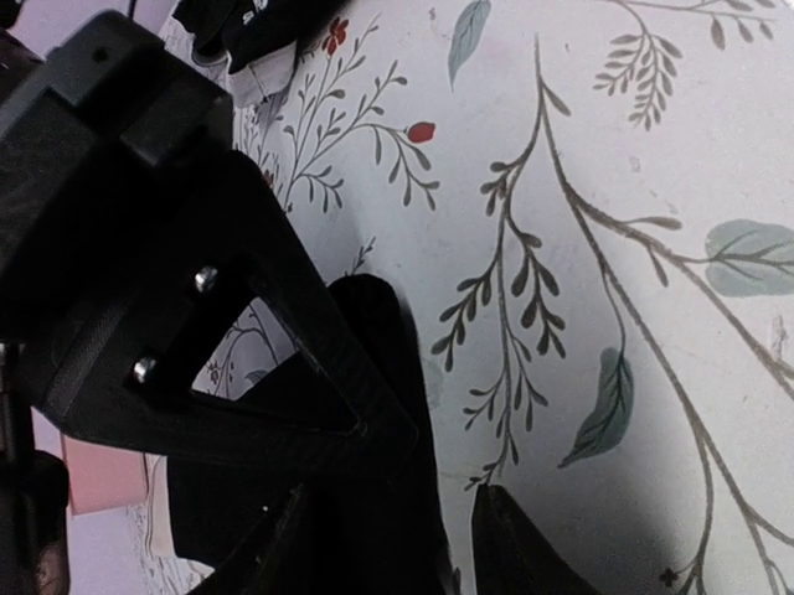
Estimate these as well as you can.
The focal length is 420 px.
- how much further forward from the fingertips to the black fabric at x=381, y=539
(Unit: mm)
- 7 mm from the fingertips.
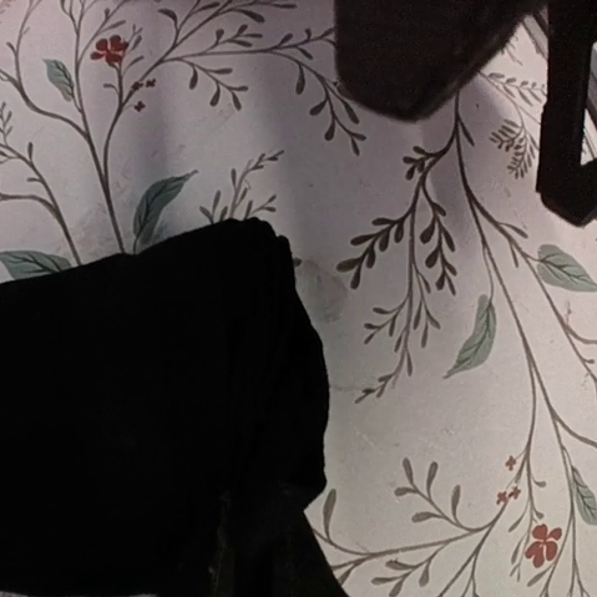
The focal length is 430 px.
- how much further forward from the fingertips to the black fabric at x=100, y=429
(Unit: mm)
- 15 mm from the fingertips.
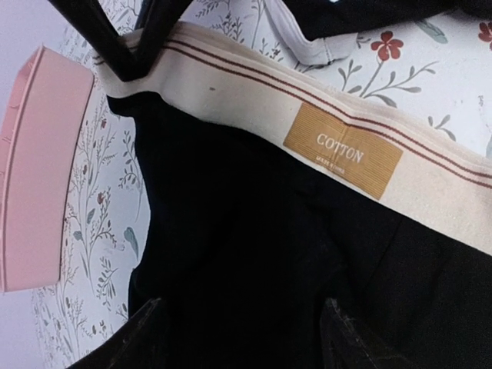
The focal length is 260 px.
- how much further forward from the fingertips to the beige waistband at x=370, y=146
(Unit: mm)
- 38 mm from the fingertips.
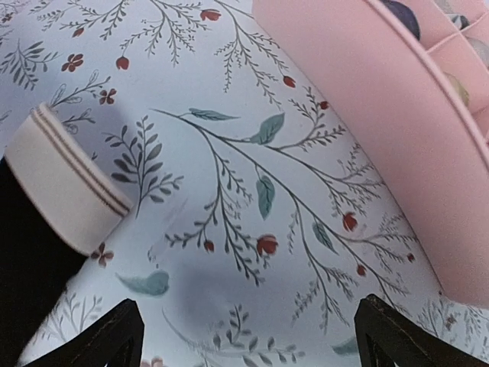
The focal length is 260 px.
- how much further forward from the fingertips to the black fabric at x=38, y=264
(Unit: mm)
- 15 mm from the fingertips.
